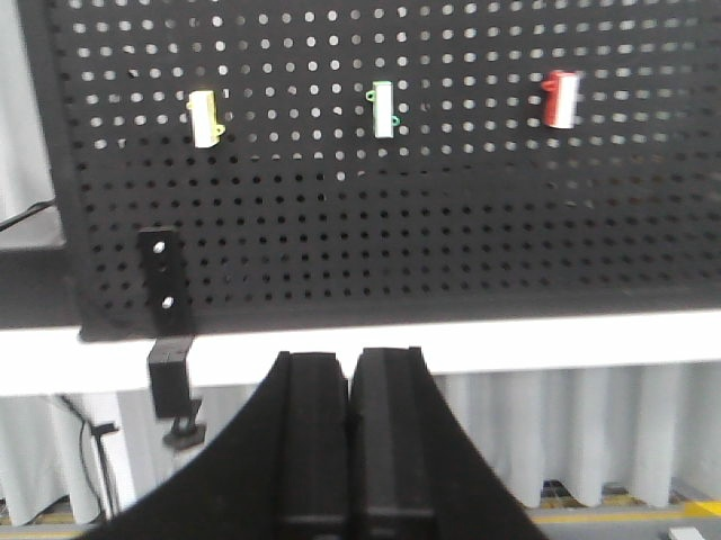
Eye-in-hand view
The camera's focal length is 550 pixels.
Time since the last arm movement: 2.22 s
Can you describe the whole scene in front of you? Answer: A black board full of holes stands above the edge of a white surface, with three small, brightly coloured pieces mounted in a row near its top. A black clamp-like fixture grips the white edge on the left, and pale, ridged material hangs in the background below. My dark gripper fingers reach up from the bottom of the view.
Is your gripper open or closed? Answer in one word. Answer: Closed
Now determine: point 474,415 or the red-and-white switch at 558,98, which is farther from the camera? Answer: Point 474,415
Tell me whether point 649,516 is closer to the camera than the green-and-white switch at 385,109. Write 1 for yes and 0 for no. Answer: 0
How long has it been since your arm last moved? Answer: It has been 2.22 s since my arm last moved.
